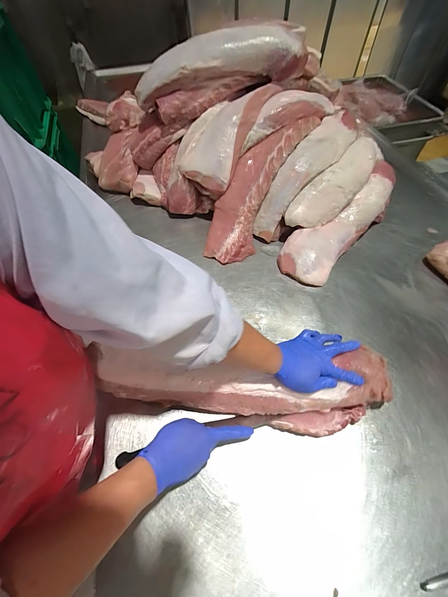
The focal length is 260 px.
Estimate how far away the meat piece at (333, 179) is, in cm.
72.5
